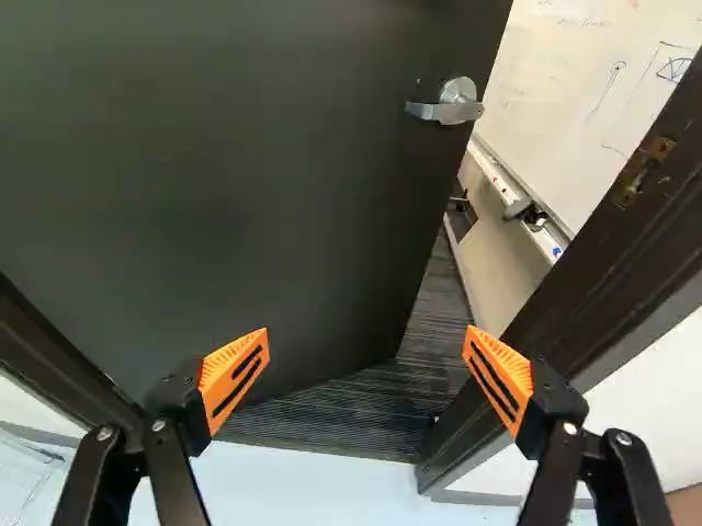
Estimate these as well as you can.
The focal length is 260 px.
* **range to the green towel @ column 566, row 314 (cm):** No green towel in view
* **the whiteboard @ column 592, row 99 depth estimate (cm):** 69.8
